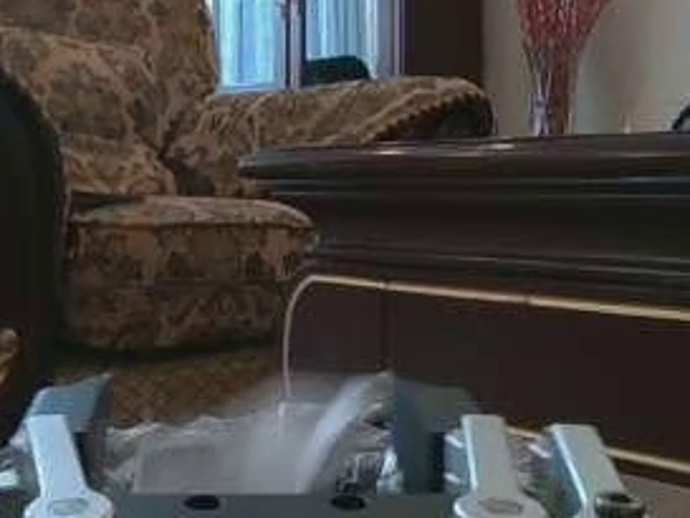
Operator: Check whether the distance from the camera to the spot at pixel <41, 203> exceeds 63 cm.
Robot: Yes.
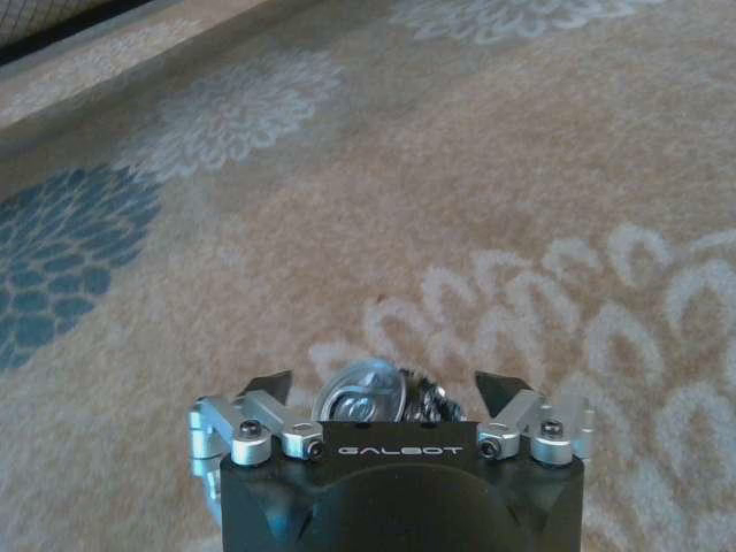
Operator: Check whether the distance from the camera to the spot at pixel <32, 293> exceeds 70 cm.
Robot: No.
